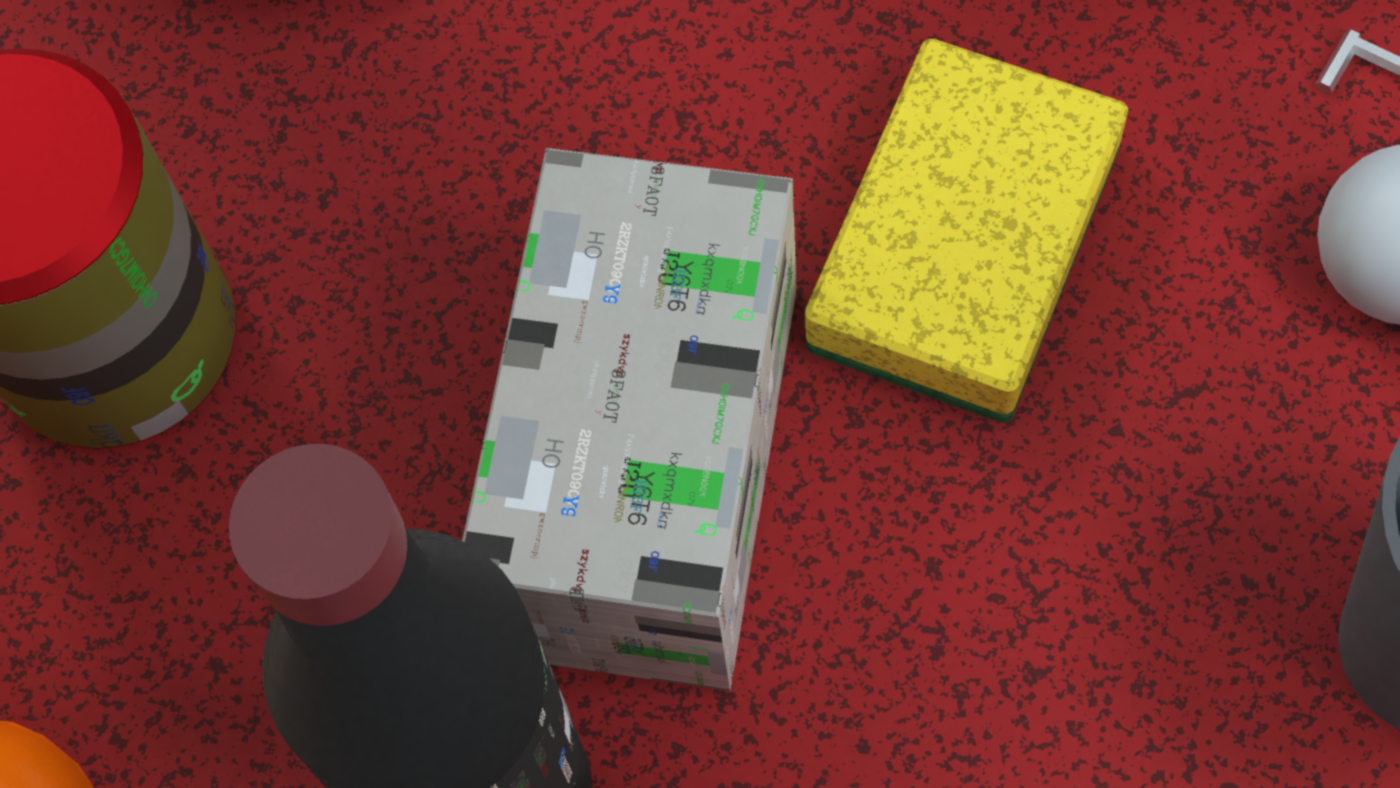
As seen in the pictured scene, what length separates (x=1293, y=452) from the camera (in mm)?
667

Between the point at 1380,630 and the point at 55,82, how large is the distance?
0.36 m

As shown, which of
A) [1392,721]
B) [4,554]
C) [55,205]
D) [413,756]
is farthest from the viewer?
[4,554]

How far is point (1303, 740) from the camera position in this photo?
63.6cm

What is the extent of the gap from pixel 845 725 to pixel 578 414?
119mm

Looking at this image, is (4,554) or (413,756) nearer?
(413,756)

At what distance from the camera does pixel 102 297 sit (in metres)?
0.61

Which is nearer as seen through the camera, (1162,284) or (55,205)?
(55,205)

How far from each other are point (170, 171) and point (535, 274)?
16.0cm

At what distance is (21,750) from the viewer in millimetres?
599

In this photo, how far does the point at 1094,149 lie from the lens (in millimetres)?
676

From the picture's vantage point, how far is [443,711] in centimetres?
48.7

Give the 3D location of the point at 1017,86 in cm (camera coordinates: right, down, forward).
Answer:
(9.3, -9.0, 68.5)

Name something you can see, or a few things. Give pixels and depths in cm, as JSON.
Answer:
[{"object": "sponge", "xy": [965, 229], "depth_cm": 66.8}, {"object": "can", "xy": [98, 265], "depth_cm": 59.4}]

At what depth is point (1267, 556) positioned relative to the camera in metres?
0.66

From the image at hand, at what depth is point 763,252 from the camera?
2.028 feet

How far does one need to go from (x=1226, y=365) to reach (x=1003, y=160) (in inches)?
3.46

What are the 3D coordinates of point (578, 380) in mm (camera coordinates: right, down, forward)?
(-32, -4, 607)
